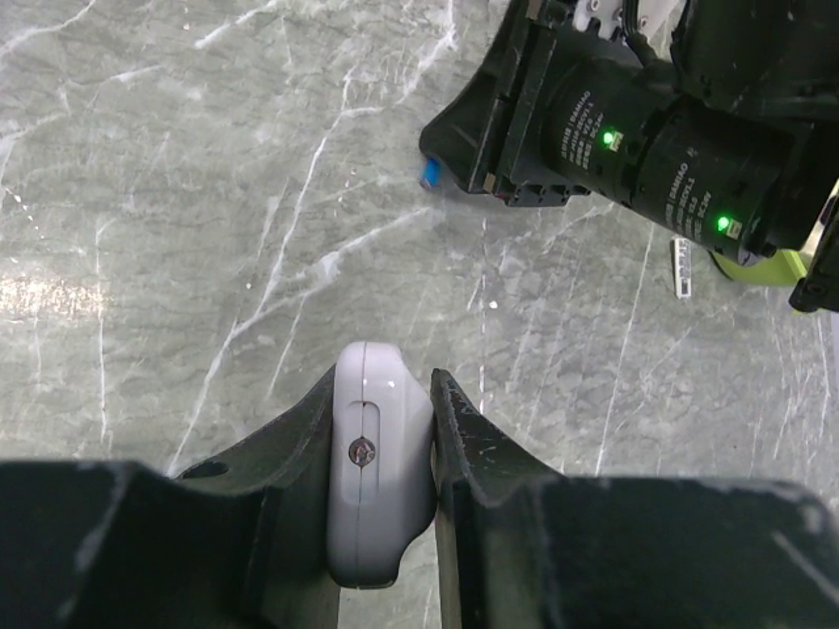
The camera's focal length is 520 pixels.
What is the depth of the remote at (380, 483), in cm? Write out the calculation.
Physical span ~ 4.8 cm
Opposite edges: (380, 343), (380, 587)
Span in the image = 587 - 343 = 244 px
Distance = focal length * physical span / span in the image = 520 * 4.8 / 244 = 10.2 cm
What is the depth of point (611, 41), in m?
0.237
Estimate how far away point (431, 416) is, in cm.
11.1
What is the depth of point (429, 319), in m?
0.322
